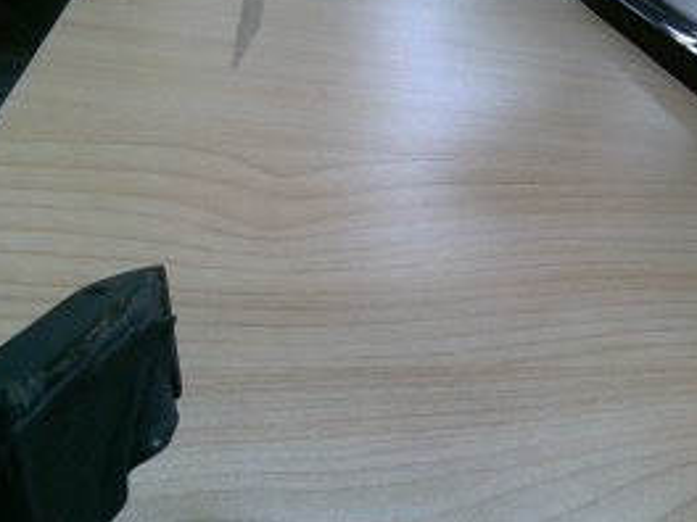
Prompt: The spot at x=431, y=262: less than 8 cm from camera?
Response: no

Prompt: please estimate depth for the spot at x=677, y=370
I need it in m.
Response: 0.148 m

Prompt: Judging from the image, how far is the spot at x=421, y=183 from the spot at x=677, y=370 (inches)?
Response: 3.8 in

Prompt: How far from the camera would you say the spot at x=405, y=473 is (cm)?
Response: 12.4 cm

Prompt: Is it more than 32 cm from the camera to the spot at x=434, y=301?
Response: no

